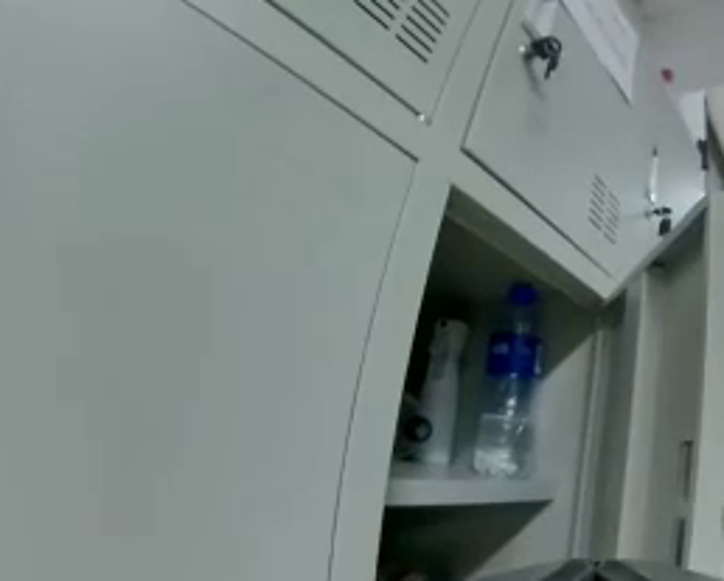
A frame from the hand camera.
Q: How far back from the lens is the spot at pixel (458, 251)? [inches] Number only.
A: 16
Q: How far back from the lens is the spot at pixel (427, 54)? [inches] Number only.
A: 12
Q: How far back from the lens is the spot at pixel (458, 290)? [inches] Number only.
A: 22
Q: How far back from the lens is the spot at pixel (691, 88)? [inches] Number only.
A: 51
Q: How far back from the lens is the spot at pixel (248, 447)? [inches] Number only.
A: 8
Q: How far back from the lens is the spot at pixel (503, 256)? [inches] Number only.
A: 16
